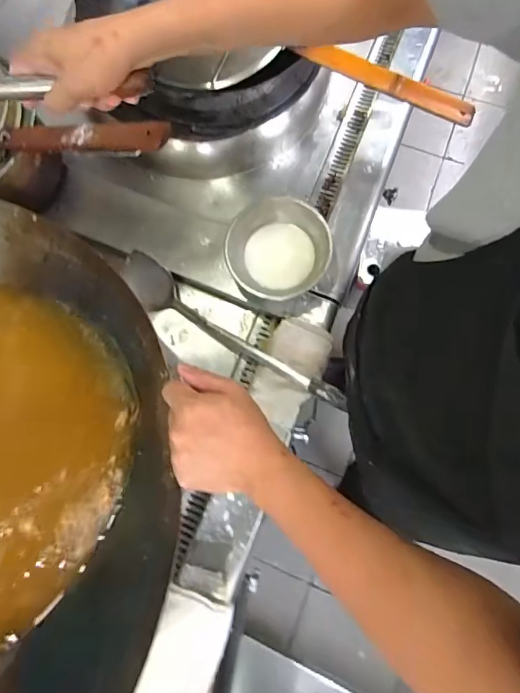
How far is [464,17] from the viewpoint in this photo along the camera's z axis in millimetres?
273

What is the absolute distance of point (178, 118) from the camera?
0.704 metres

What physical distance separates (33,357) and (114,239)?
232 millimetres

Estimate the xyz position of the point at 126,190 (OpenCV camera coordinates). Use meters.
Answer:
(-0.248, -0.304, 0.771)

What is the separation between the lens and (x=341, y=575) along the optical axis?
0.376 metres

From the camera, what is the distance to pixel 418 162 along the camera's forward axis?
1482 mm

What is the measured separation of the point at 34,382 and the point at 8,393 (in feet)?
0.111

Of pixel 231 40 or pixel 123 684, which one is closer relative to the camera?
pixel 231 40

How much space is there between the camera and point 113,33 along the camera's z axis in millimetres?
327

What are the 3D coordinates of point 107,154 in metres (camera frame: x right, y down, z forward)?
(-0.189, -0.246, 0.506)

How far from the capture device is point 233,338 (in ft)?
2.463

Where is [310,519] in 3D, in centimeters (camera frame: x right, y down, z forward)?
(4.3, 13.0, 40.5)

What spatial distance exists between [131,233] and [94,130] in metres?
0.252

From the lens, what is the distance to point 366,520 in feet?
1.315

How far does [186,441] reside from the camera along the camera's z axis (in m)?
0.442

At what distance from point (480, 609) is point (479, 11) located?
0.409 m

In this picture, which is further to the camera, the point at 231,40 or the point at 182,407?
the point at 182,407

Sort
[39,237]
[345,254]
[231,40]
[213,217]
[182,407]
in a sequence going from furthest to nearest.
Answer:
[213,217] > [345,254] > [39,237] > [182,407] > [231,40]

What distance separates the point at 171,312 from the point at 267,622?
0.908 metres

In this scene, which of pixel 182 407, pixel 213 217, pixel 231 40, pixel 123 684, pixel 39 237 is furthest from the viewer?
pixel 213 217

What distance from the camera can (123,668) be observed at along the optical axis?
1.661ft

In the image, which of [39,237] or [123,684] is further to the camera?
[39,237]

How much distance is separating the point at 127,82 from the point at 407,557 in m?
0.470
